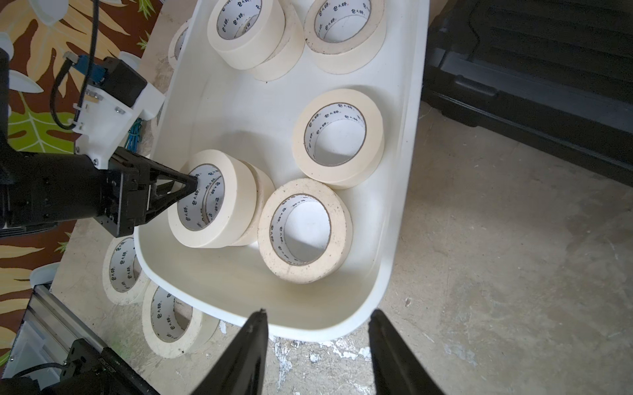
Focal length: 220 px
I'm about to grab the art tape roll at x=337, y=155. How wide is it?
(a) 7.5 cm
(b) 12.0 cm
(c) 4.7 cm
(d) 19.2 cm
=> (b)
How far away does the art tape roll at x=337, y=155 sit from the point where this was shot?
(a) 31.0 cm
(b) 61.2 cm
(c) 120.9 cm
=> (a)
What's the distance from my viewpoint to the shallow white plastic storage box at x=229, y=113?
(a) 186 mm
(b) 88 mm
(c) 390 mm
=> (c)
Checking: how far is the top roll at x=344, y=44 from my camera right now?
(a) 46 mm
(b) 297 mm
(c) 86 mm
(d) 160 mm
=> (b)
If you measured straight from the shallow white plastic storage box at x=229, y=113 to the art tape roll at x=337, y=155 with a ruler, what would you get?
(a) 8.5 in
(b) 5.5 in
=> (a)
